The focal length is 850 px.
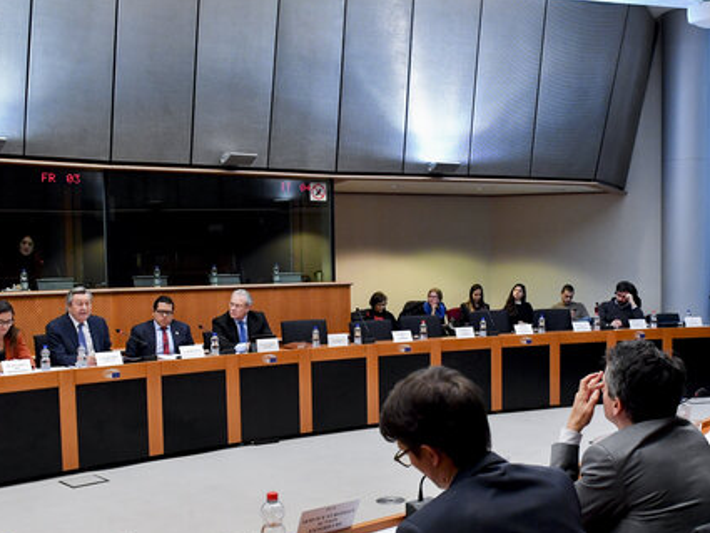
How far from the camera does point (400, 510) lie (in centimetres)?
520

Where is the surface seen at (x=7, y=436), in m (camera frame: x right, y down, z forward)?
(-2.42, 1.21, 6.22)

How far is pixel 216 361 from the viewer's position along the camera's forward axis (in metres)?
7.08

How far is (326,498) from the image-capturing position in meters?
5.56

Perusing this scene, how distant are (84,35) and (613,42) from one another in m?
6.41

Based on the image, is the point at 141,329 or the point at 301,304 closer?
the point at 141,329

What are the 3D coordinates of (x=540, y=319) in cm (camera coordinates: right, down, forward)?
(197, 57, 883)

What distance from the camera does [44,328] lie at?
8.80m

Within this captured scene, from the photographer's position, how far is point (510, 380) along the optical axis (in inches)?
330

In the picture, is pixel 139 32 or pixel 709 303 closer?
pixel 139 32

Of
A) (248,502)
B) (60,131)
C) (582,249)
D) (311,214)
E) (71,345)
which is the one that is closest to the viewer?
(248,502)

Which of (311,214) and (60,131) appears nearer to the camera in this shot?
(60,131)

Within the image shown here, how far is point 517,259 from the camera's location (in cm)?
1318

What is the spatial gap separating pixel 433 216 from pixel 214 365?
656 centimetres

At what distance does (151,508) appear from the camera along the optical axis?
5.53m

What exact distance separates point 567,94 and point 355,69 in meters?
2.90

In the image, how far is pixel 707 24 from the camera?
7.53 m

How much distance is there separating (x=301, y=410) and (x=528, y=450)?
6.67 ft

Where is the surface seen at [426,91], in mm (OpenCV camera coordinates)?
(880, -2101, 10281)

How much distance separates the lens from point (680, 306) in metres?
11.3

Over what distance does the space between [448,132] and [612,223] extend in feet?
10.6

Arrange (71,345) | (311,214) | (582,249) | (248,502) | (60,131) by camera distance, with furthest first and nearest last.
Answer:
1. (582,249)
2. (311,214)
3. (60,131)
4. (71,345)
5. (248,502)

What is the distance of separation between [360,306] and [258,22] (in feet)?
14.8
